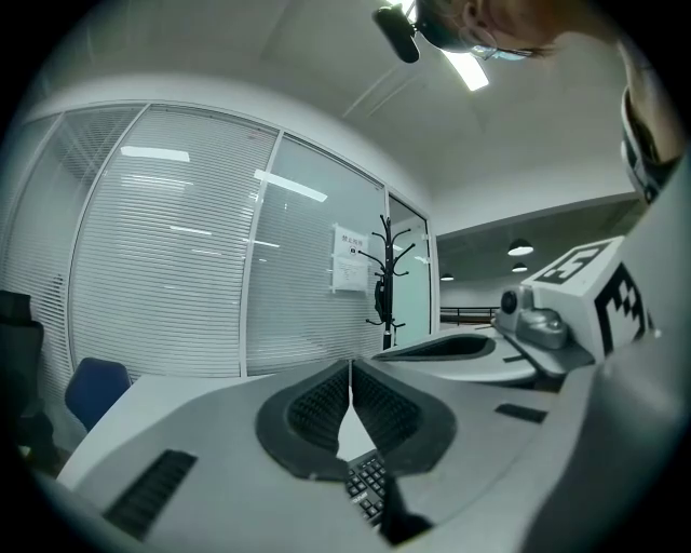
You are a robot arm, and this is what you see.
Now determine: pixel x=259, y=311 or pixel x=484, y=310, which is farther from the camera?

Pixel x=484, y=310

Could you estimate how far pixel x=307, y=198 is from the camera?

1.03 m

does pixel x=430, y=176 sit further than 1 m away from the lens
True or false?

True

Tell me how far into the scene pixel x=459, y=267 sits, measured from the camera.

5.09 m

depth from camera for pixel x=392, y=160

1.70 m

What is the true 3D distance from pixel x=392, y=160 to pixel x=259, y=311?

2.11 m

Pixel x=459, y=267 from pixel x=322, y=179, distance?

5.80 m

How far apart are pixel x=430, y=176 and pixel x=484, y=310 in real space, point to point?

4.71 m

